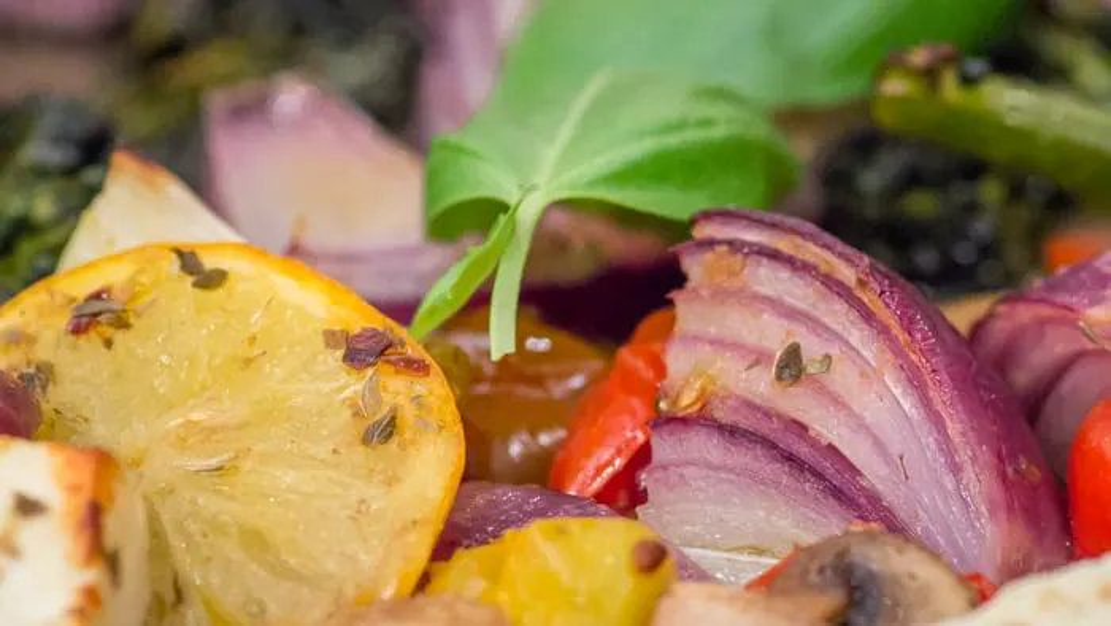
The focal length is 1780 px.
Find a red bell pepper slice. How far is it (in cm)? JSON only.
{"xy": [616, 423], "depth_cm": 18.0}
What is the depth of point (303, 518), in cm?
15.6
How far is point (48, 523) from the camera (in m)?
0.141
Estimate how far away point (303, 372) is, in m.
0.163
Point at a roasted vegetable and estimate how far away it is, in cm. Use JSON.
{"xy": [835, 410], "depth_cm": 16.9}
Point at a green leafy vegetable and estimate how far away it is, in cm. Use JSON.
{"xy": [591, 167], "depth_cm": 19.6}
